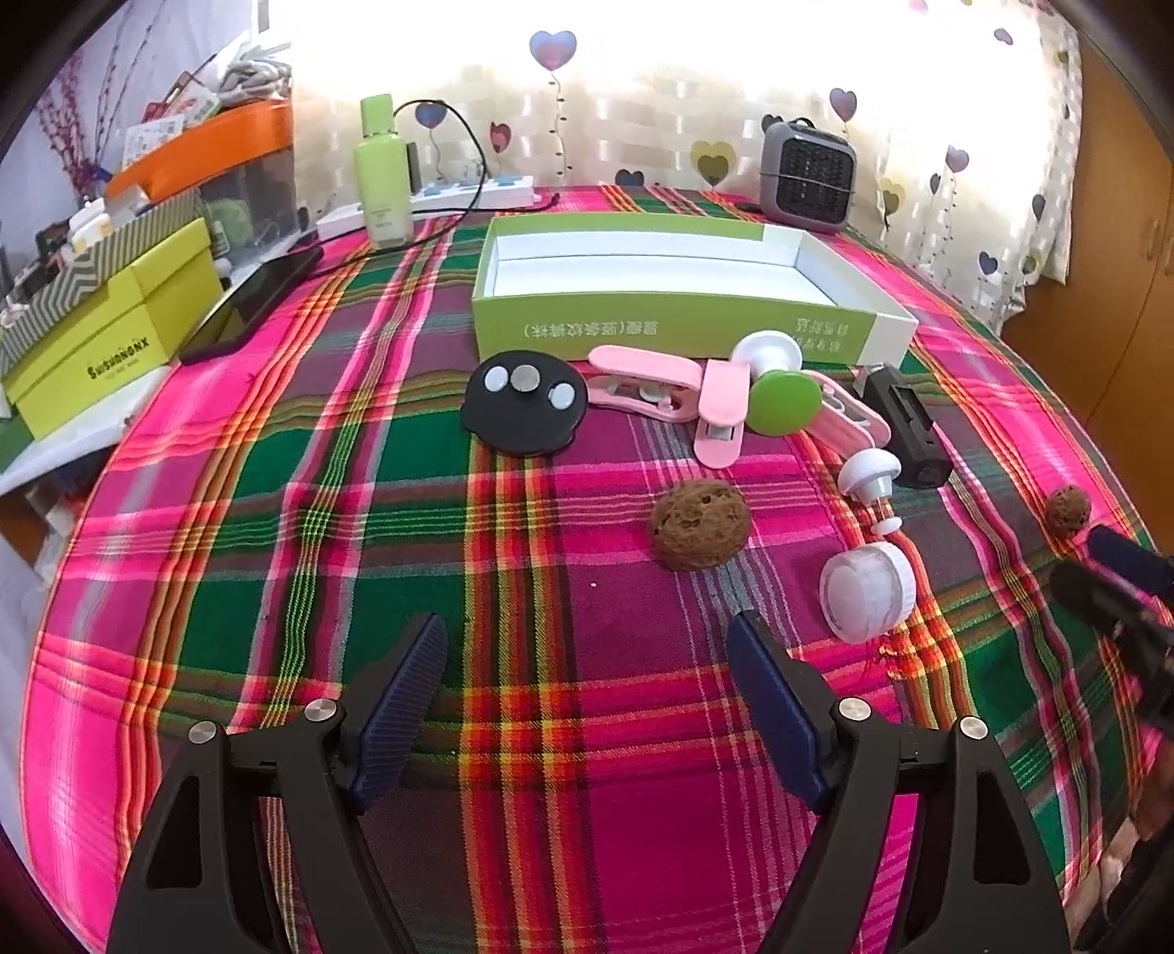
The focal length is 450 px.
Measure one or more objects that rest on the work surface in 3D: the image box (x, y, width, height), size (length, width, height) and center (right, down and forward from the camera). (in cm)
1. white round plastic container: [820, 542, 96, 102], [2.4, 2.2, 2.6], [8.0, 3.4, 11.0] cm

